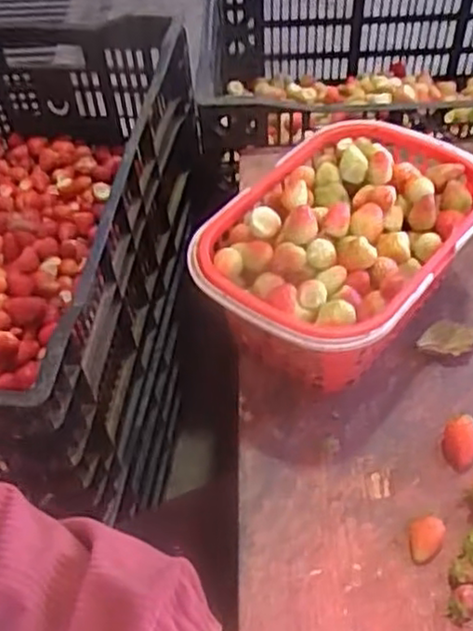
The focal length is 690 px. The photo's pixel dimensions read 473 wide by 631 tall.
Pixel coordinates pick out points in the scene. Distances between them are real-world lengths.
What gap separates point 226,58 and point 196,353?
0.468 meters

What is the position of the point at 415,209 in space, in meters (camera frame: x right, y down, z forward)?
(0.142, -0.083, 0.555)

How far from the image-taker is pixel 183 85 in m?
0.898

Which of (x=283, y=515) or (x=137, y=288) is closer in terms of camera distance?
(x=283, y=515)

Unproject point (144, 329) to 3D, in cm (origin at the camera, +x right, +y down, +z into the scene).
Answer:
(-10.5, 1.7, 78.6)

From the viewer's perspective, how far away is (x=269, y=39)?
1056 millimetres

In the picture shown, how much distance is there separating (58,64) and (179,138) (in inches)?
7.12

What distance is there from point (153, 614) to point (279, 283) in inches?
10.19

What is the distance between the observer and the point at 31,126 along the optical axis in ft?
3.293

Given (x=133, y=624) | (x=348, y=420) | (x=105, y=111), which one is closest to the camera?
(x=133, y=624)

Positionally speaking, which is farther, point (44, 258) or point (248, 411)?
point (44, 258)

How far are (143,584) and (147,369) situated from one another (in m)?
0.465

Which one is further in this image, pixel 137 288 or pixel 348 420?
pixel 137 288

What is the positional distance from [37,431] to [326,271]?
0.252 meters

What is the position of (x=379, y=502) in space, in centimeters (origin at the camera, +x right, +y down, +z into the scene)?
(10.3, 13.5, 48.6)

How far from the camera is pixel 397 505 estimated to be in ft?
1.583

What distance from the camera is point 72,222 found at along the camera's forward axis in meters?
0.867

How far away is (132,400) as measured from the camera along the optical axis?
2.443 feet

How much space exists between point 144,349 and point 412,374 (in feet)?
1.098

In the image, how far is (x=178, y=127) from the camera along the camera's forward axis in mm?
908

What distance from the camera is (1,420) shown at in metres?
0.528

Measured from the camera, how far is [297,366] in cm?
53.8

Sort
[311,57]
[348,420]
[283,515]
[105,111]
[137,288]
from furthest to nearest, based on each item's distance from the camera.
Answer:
1. [311,57]
2. [105,111]
3. [137,288]
4. [348,420]
5. [283,515]
